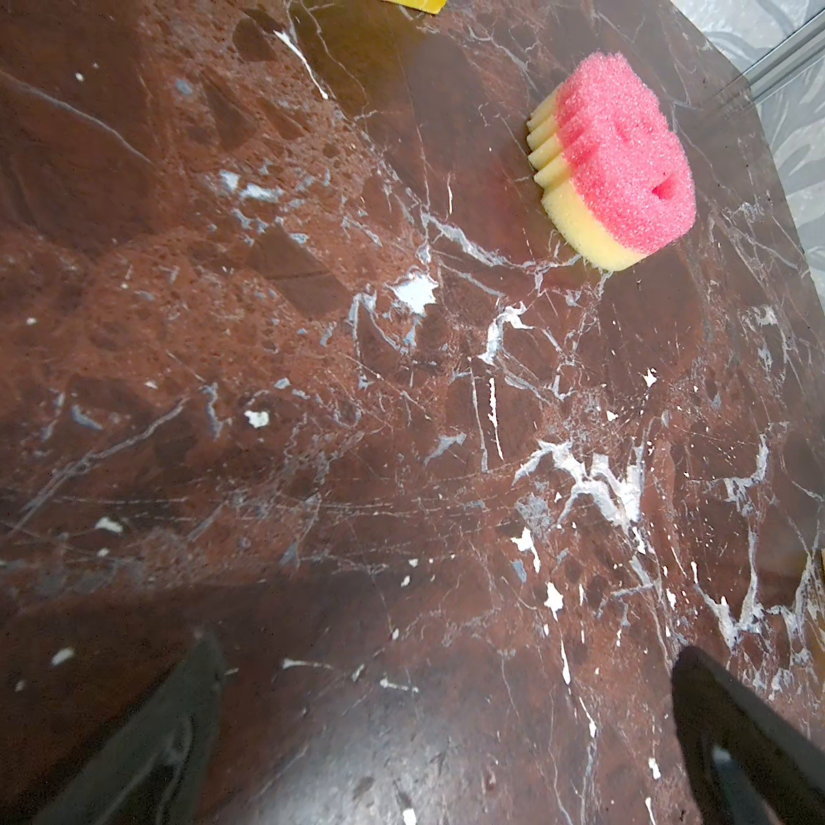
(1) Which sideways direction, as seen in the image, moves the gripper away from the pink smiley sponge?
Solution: left
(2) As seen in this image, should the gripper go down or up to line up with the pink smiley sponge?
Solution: up
